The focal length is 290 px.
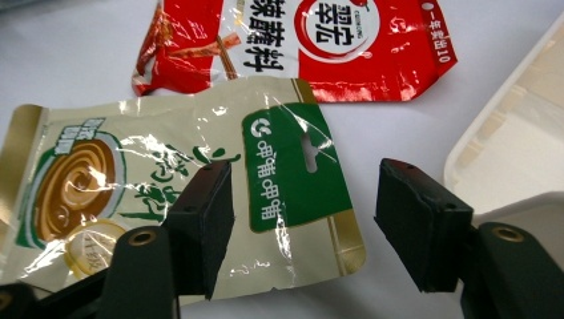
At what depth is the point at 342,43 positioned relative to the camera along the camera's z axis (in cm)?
21.0

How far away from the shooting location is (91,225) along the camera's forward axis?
133 millimetres

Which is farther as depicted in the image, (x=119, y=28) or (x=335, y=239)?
(x=119, y=28)

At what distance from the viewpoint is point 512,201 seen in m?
0.149

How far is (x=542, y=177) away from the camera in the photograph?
15.4 centimetres

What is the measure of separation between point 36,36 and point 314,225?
10.36 inches

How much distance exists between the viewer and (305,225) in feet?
0.427

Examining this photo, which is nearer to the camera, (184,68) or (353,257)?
(353,257)

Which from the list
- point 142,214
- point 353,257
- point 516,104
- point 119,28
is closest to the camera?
point 353,257

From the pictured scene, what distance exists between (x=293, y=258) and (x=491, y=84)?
17.5 cm

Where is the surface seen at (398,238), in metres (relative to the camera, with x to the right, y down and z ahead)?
(0.035, 0.024, 0.086)

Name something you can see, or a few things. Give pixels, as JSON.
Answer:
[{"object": "green pouch", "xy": [166, 200]}]

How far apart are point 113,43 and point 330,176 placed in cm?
19.9

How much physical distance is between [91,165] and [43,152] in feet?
0.113

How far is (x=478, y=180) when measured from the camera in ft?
0.506

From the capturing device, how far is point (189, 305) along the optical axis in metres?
0.135

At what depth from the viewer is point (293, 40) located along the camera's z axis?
0.702 feet

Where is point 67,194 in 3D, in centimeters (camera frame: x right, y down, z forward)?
(-10.4, 1.7, 13.9)
